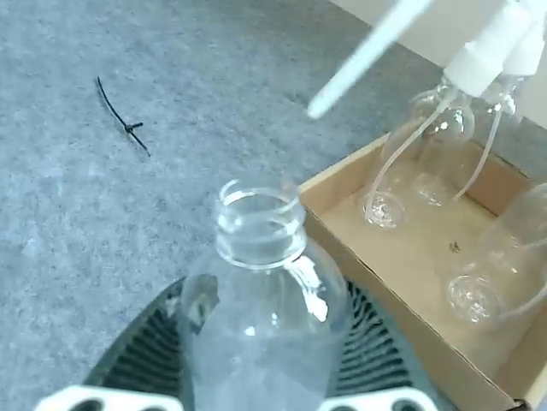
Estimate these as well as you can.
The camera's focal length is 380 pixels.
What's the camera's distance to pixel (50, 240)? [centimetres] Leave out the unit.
22.4
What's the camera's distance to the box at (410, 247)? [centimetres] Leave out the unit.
26.2
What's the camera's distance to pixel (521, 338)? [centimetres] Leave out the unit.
22.9
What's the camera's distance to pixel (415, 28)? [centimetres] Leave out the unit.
45.9
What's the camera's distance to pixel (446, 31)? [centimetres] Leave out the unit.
43.5
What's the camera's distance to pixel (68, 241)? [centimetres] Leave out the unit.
22.5
